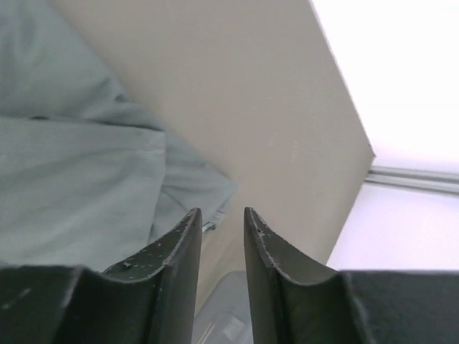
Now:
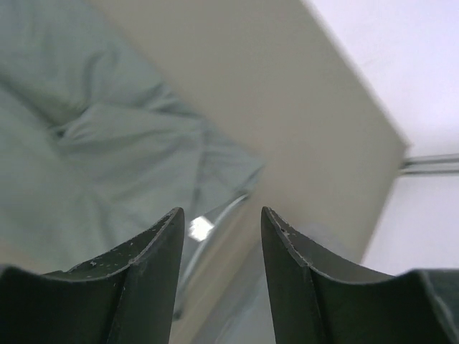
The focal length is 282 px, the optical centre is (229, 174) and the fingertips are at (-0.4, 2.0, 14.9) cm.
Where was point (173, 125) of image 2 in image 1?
[126, 141]
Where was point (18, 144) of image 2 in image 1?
out of view
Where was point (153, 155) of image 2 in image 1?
[94, 185]
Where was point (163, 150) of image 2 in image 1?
[108, 178]
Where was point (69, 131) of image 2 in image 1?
out of view
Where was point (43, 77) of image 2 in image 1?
out of view
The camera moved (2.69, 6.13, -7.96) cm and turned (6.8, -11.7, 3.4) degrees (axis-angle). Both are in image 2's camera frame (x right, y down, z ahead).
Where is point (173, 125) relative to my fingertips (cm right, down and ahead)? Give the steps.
Match in image 1: (126, 141)
Lens distortion: small
Without the rotation = (126, 141) rotated by (-6.8, 11.7, -3.4) degrees = (187, 180)
Disparity in y = 180 - 125 = 55 px
Pixels from centre = 180 - 174 = 6 px
Depth = (focal length * move down - pixels from centre * move ahead) / disparity = (282 * 6.13 - 6 * (-7.96)) / 55 = (1728.66 - (-47.76)) / 55 = 1776.42 / 55 = 32.3 cm
Right of the camera = (x - centre x) * depth / focal length = (173 - 229) * 32.3 / 282 = -6.4 cm
Down from the camera = (y - centre y) * depth / focal length = (125 - 174) * 32.3 / 282 = -5.6 cm
From the fingertips = (right, down, depth) - fingertips = (-6.4, -5.6, 32.3) - (-0.4, 2.0, 14.9) = (-6.0, -7.6, 17.4) cm
If I closed now, would that point be between the fingertips? no
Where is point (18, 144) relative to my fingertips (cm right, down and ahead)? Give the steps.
Match in image 1: out of view, so can't triangulate
Depth ≈ 25.3 cm
Right of the camera ≈ -19.2 cm
Down from the camera ≈ -2.7 cm
From the fingertips = (right, down, depth) - fingertips = (-19.2, -2.7, 25.3) - (-0.4, 2.0, 14.9) = (-18.8, -4.7, 10.4) cm
If I closed now, would that point be between the fingertips? no
